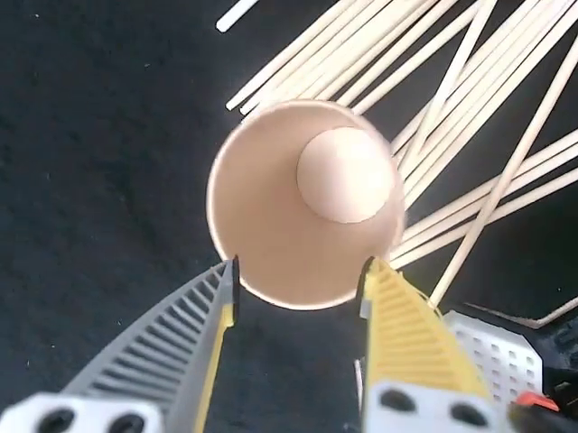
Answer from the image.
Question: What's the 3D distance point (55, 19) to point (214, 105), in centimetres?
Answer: 10.4 centimetres

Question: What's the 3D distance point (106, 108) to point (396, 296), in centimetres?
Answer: 20.5 centimetres

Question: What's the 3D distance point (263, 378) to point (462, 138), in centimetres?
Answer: 19.6 centimetres

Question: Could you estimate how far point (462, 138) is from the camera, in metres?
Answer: 0.222 metres

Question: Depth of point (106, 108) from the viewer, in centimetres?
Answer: 24.3 centimetres

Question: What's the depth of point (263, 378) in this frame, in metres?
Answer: 0.278 metres

